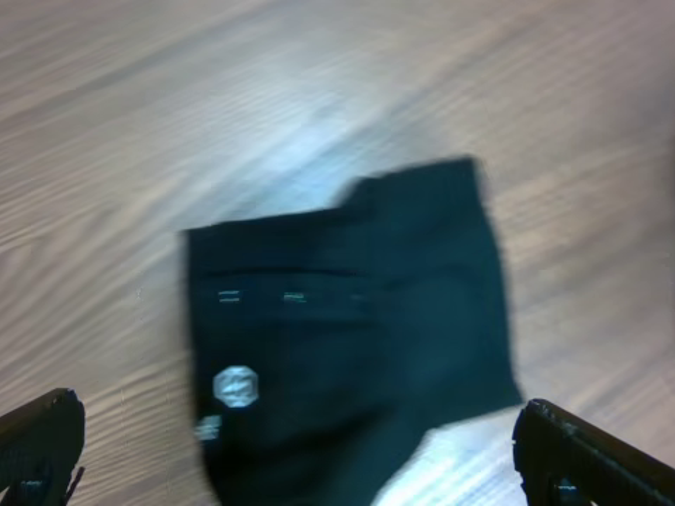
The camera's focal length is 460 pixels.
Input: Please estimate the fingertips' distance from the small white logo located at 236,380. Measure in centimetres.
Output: Approximately 23.9 centimeters.
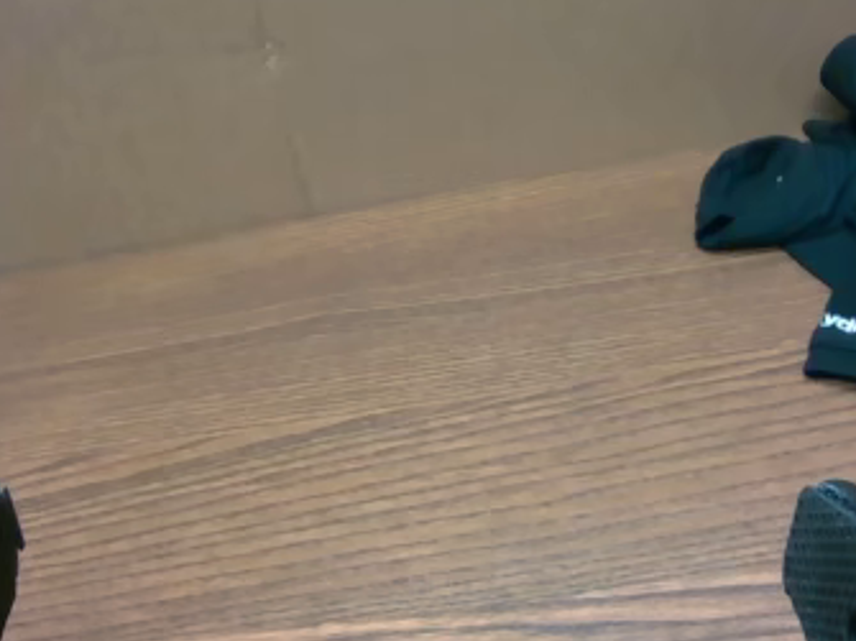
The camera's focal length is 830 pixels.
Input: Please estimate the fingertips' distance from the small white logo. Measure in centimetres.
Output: Approximately 35.3 centimeters.
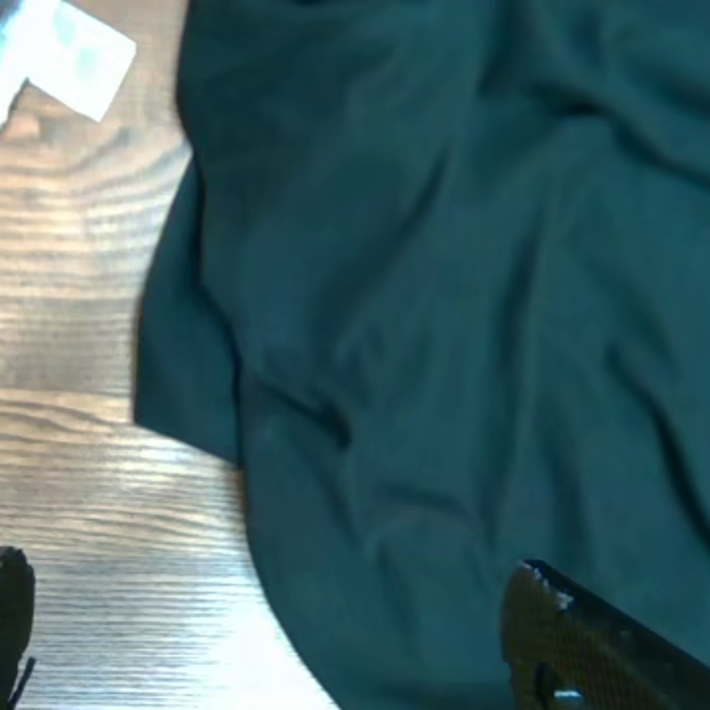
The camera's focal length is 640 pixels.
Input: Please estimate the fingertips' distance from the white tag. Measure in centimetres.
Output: Approximately 26.6 centimeters.
